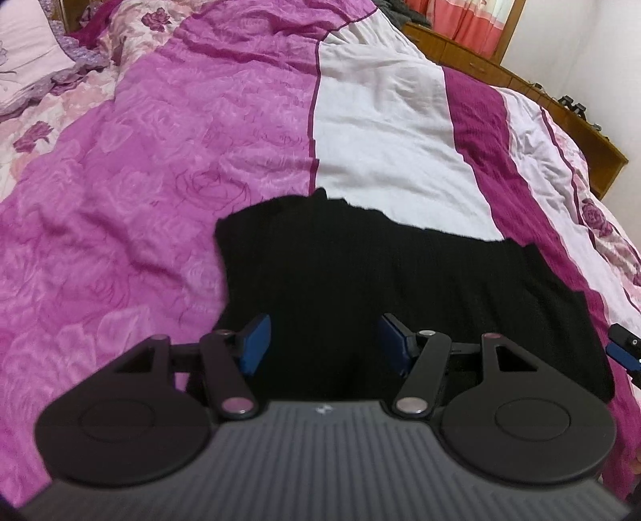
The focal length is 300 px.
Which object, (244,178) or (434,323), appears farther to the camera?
(244,178)

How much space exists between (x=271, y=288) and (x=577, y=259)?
541 mm

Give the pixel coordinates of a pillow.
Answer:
(24, 60)

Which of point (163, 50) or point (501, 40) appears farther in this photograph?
point (501, 40)

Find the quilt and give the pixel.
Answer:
(180, 160)

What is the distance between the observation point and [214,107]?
41.9 centimetres

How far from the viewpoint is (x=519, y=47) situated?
1799 mm

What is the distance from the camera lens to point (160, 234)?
222 millimetres

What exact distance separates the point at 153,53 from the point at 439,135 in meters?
0.664

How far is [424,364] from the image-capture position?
0.079 metres

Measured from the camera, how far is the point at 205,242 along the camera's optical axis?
9.38 inches

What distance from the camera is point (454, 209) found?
0.391 metres

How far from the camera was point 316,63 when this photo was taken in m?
0.609

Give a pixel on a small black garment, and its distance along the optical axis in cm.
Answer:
[360, 273], 23.8 cm

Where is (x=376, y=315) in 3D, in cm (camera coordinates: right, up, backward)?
(3.7, -4.9, -20.8)

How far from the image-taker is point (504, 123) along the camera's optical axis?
55.4cm

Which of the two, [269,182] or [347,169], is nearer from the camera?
[269,182]

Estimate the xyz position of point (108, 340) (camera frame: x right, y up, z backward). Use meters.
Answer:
(-0.146, -0.063, -0.154)

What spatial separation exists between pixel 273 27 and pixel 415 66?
15.77 inches

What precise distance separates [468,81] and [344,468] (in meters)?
0.738
